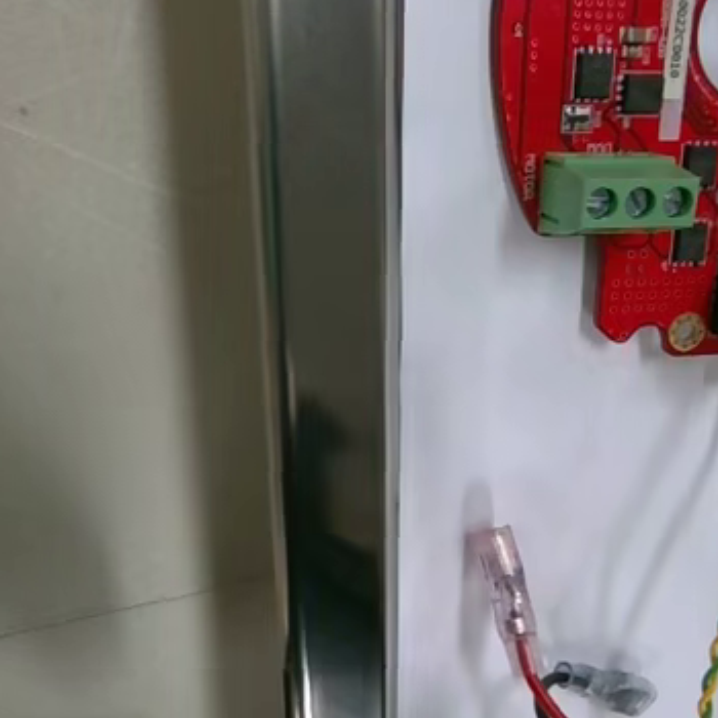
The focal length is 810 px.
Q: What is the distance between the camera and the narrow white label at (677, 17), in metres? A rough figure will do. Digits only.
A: 0.11
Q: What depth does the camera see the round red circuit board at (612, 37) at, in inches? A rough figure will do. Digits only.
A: 4
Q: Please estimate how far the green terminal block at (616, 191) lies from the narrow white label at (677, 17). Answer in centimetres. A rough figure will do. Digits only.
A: 3
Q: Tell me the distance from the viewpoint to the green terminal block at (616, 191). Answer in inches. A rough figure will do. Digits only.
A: 4
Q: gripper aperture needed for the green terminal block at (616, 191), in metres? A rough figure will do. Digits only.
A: 0.01
